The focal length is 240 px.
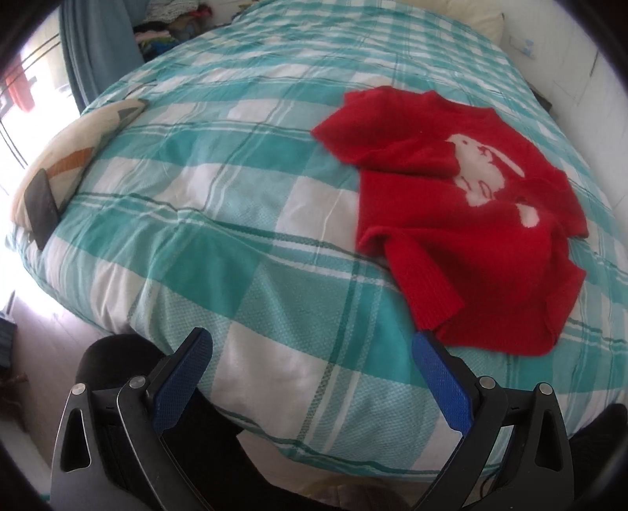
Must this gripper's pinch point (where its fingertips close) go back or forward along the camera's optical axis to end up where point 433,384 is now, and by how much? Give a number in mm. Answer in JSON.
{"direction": "back", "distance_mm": 46}

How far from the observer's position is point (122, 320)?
0.157 metres

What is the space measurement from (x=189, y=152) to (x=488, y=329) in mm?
411

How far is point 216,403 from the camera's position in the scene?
152mm

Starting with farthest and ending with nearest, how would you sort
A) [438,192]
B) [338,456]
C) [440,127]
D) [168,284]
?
1. [440,127]
2. [438,192]
3. [168,284]
4. [338,456]

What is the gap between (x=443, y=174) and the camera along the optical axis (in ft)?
0.812

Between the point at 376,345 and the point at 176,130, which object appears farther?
the point at 176,130

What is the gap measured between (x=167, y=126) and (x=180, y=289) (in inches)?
13.50

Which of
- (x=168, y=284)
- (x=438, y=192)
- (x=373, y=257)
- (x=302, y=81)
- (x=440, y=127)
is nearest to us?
(x=168, y=284)

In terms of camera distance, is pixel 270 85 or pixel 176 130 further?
pixel 270 85

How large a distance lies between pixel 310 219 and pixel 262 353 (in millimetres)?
126

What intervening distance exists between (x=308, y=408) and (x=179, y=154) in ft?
1.148

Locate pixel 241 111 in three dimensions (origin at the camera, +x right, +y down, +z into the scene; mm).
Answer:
(-112, -243, 331)

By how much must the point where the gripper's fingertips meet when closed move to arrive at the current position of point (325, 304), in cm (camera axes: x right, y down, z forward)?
(1.2, -0.1, 5.5)

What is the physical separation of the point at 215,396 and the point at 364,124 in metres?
0.327

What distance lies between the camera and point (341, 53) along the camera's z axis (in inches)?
18.48

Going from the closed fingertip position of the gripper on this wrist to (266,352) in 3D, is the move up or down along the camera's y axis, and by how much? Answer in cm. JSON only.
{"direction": "down", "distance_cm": 3.1}

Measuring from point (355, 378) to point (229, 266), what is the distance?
133mm

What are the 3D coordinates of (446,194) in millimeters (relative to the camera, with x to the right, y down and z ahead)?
(145, -70, 221)

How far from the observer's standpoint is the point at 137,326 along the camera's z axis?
0.511ft

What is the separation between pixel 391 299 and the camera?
18.5 centimetres

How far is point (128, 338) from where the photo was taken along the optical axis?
0.155m

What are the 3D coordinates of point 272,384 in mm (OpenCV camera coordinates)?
(-27, 88, 155)

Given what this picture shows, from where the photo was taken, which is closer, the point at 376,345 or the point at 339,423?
the point at 339,423

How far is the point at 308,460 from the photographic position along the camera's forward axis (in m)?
0.145

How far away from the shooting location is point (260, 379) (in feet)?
0.511

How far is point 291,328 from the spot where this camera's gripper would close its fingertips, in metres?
0.047
